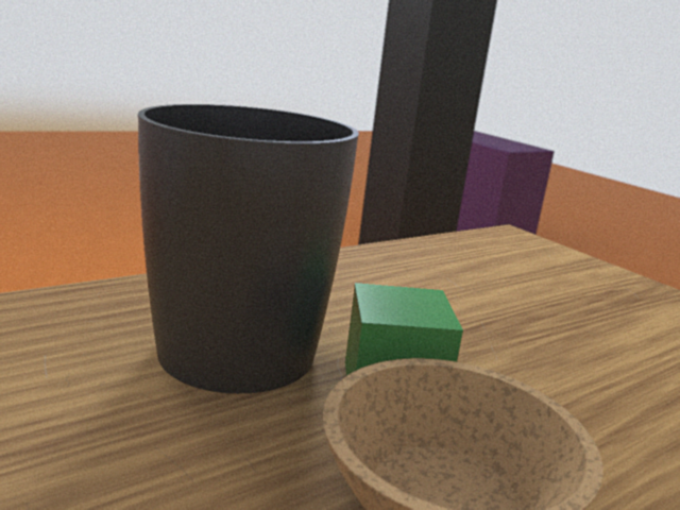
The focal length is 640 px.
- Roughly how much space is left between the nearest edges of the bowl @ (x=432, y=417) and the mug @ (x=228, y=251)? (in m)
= 0.038
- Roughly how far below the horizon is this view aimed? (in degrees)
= 20
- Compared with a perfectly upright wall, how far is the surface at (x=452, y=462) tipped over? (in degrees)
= 90
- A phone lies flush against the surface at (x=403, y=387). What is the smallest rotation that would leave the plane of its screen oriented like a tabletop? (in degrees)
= 64
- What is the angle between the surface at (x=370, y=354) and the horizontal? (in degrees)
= 90
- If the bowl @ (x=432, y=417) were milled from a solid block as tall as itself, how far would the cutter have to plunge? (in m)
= 0.024
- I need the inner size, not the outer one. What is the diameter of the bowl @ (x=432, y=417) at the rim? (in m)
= 0.072
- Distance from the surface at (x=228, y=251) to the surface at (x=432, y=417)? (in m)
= 0.091
